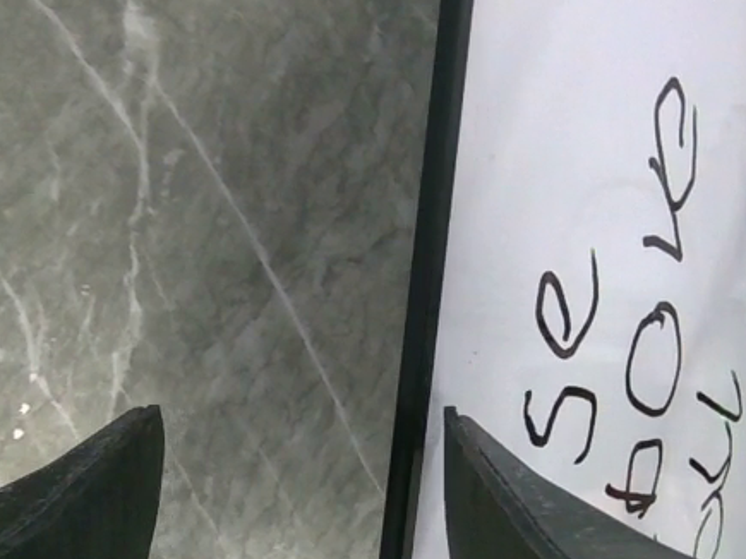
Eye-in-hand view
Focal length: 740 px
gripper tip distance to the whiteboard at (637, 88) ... 14.3 cm
